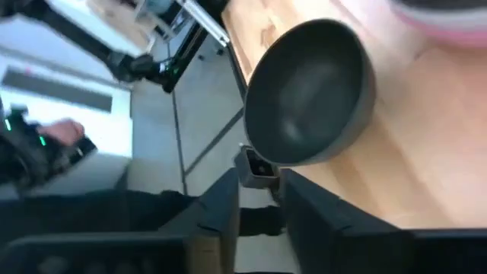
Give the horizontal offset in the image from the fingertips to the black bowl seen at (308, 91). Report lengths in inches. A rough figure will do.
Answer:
3 right
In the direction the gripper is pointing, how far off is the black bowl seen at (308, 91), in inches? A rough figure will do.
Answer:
8
